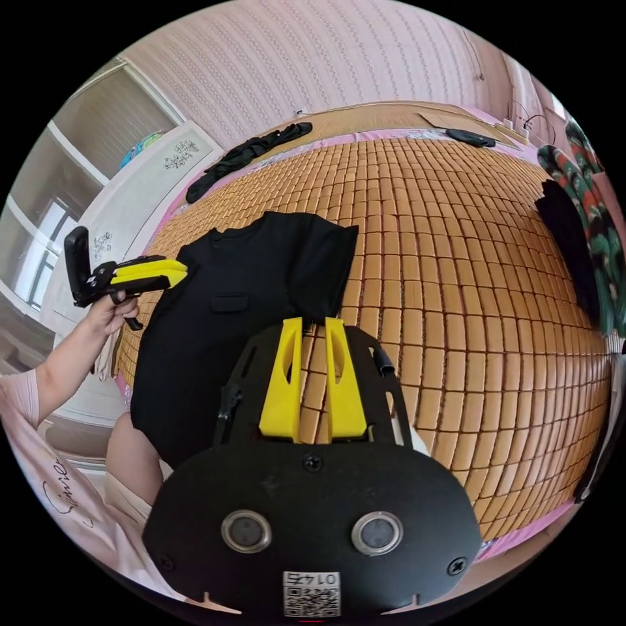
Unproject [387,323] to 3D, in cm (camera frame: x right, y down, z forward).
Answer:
(8.0, 0.4, 18.4)

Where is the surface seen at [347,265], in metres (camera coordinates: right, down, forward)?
(0.045, -0.069, 0.223)

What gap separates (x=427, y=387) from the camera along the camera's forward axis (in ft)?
0.481

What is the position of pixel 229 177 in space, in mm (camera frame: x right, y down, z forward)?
(-375, -653, 642)

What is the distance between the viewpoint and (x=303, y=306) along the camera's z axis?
0.222 meters

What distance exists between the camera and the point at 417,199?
0.742 ft

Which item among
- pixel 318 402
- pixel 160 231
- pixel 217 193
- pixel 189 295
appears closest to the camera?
pixel 318 402

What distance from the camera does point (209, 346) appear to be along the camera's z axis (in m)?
0.263

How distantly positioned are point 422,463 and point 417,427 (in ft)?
0.421

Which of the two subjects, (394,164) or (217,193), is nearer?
(394,164)

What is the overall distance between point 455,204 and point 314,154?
426mm

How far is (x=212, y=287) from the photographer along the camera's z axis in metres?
0.314

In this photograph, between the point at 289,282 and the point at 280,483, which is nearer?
the point at 280,483

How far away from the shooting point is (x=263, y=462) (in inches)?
1.71

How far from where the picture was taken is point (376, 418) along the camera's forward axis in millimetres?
60

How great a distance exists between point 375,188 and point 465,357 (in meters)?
0.300

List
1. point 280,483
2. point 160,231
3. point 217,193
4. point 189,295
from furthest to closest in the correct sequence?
point 160,231 → point 217,193 → point 189,295 → point 280,483

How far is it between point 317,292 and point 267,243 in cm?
15.0

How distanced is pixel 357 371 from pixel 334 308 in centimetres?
13.4

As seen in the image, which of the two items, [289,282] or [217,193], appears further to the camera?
[217,193]

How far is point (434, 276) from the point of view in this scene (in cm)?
18.1

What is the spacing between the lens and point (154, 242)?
0.760 m

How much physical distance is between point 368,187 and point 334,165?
6.27 inches
